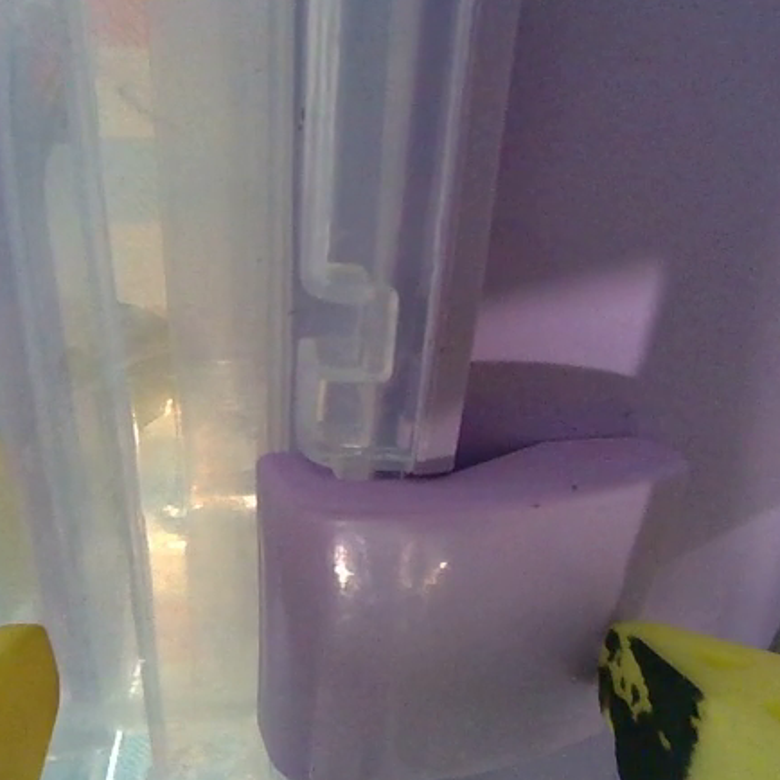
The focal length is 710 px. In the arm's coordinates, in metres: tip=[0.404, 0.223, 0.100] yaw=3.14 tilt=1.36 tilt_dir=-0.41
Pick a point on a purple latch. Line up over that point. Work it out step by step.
Purple latch: at (443, 615)
Where the gripper would land: (676, 619)
Gap right in the picture ≈ 0.013 m, ignoring height (the point only appears left of the landing spot because of the viewpoint)
Gap up in the picture ≈ 0.009 m
Picture right, in the arm's axes = (cos(yaw), sin(yaw)) = (cos(3.14), sin(3.14)) = (-1.000, 0.002)
Picture up, in the arm's axes = (-sin(yaw), cos(yaw)) = (-0.002, -1.000)
Move = gap right × picture right + gap up × picture up = 0.013 × (-1.000, 0.002) + 0.009 × (-0.002, -1.000) = (-0.013, -0.009) m
Goal = tip + move = (0.404, 0.223) + (-0.013, -0.009) = (0.391, 0.214) m
Distance to move = √((-0.013)² + (-0.009)²) = 0.016 m
Already lined up (within 0.02 m)? 0.016 < 0.02, so yes
